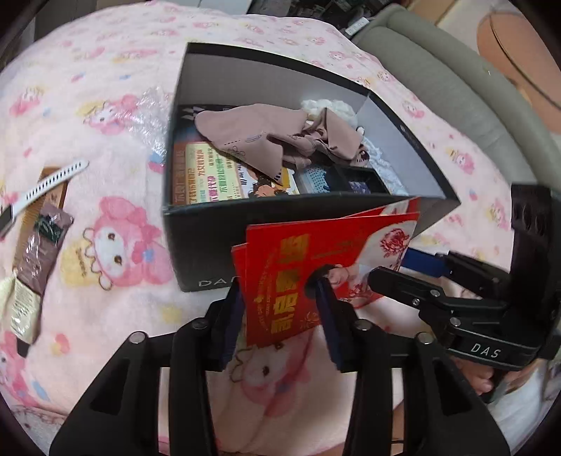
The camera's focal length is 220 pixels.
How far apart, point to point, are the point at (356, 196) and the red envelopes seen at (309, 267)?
around 0.045 meters
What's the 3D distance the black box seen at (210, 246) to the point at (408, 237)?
around 0.142 meters
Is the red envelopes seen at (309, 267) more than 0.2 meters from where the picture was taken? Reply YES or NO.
NO
